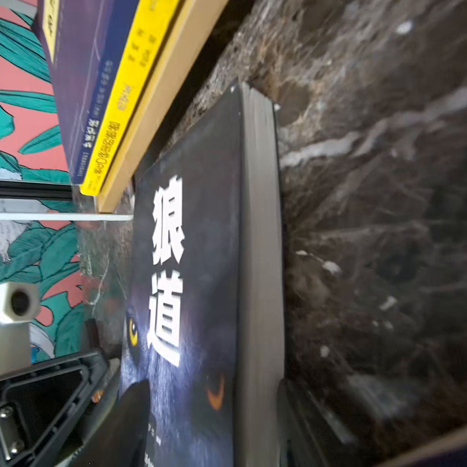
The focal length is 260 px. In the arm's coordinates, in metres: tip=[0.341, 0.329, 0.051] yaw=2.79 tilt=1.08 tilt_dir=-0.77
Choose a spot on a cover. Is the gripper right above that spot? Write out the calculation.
Cover: at (183, 297)
Going straight down, the gripper lands at: (215, 389)
Offset right in the image ≈ -0.033 m
Offset up in the image ≈ 0.023 m
Image right, in the arm's axes = (cos(yaw), sin(yaw)) = (cos(2.79), sin(2.79)) = (-0.939, 0.344)
Image up, in the arm's axes = (-sin(yaw), cos(yaw)) = (-0.344, -0.939)
Move = offset right · image right + offset up · image up = -0.033 · (-0.939, 0.344) + 0.023 · (-0.344, -0.939) = (0.023, -0.033) m
Target = tip + move = (0.341, 0.329) + (0.023, -0.033) = (0.364, 0.296) m
Length of the move = √(0.023² + (-0.033)²) = 0.040 m
Lined up (within 0.02 m)? 0.040 ≥ 0.02, so no
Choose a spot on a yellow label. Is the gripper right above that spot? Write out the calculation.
Yellow label: at (51, 18)
Going straight down, the gripper lands at: (215, 389)
Offset right in the image ≈ -0.152 m
Offset up in the image ≈ 0.189 m
Image right, in the arm's axes = (cos(yaw), sin(yaw)) = (cos(2.79), sin(2.79)) = (-0.939, 0.344)
Image up, in the arm's axes = (-sin(yaw), cos(yaw)) = (-0.344, -0.939)
Move = offset right · image right + offset up · image up = -0.152 · (-0.939, 0.344) + 0.189 · (-0.344, -0.939) = (0.078, -0.230) m
Target = tip + move = (0.341, 0.329) + (0.078, -0.230) = (0.419, 0.099) m
Length of the move = √(0.078² + (-0.230)²) = 0.243 m
Lined up (within 0.02 m)? 0.243 ≥ 0.02, so no
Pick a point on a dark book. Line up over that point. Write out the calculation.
Dark book: at (204, 312)
Going straight down, the gripper lands at: (215, 389)
Offset right in the image ≈ -0.014 m
Offset up in the image ≈ 0.023 m
Image right, in the arm's axes = (cos(yaw), sin(yaw)) = (cos(2.79), sin(2.79)) = (-0.939, 0.344)
Image up, in the arm's axes = (-sin(yaw), cos(yaw)) = (-0.344, -0.939)
Move = offset right · image right + offset up · image up = -0.014 · (-0.939, 0.344) + 0.023 · (-0.344, -0.939) = (0.005, -0.026) m
Target = tip + move = (0.341, 0.329) + (0.005, -0.026) = (0.346, 0.303) m
Length of the move = √(0.005² + (-0.026)²) = 0.026 m
Lined up already (within 0.02 m)? 0.026 ≥ 0.02, so no
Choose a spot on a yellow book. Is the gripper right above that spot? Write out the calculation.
Yellow book: at (144, 39)
Going straight down, the gripper lands at: (215, 389)
Offset right in the image ≈ -0.031 m
Offset up in the image ≈ 0.123 m
Image right, in the arm's axes = (cos(yaw), sin(yaw)) = (cos(2.79), sin(2.79)) = (-0.939, 0.344)
Image up, in the arm's axes = (-sin(yaw), cos(yaw)) = (-0.344, -0.939)
Move = offset right · image right + offset up · image up = -0.031 · (-0.939, 0.344) + 0.123 · (-0.344, -0.939) = (-0.013, -0.126) m
Target = tip + move = (0.341, 0.329) + (-0.013, -0.126) = (0.328, 0.203) m
Length of the move = √((-0.013)² + (-0.126)²) = 0.127 m
Lined up (within 0.02 m)? 0.127 ≥ 0.02, so no
